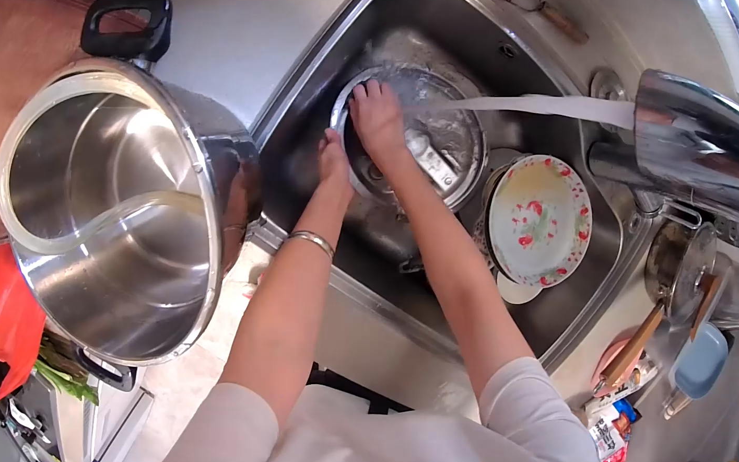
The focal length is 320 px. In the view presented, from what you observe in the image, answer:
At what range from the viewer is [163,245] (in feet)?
1.040

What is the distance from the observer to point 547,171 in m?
0.436

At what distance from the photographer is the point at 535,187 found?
1.454ft

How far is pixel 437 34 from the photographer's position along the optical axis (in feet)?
1.375

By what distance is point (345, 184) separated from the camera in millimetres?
406

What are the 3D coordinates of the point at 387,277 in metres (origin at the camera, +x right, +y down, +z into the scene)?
(0.028, 0.072, 0.490)

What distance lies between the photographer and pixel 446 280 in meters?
0.346

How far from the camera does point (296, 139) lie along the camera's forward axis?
0.475m

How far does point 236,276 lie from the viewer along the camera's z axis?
1.162 ft

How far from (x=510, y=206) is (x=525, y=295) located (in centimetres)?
22.1

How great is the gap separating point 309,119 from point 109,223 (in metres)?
0.324

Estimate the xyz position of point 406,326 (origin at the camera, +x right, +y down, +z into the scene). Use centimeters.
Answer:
(5.2, 12.7, 41.5)

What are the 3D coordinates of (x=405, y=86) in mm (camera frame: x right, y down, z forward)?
(63, -238, 492)

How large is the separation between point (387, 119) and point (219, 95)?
22.6 cm

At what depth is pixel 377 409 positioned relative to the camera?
1.445 ft
